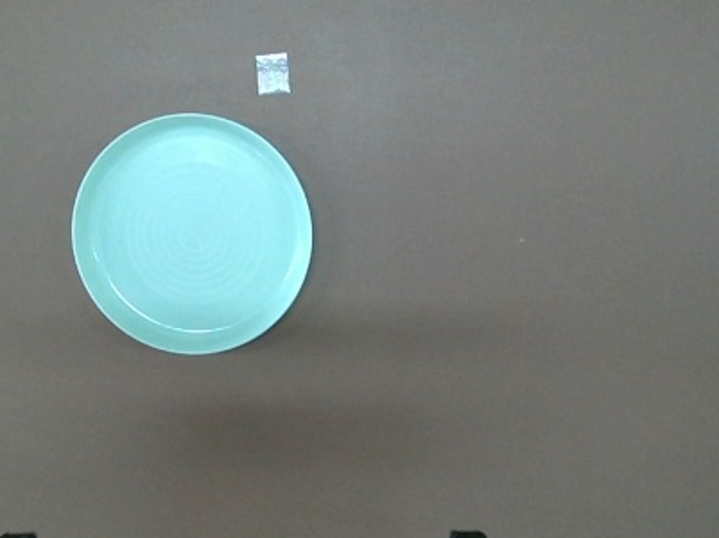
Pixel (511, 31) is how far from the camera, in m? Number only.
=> 0.535
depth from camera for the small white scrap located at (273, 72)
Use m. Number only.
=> 0.525
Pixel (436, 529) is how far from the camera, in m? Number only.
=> 0.584
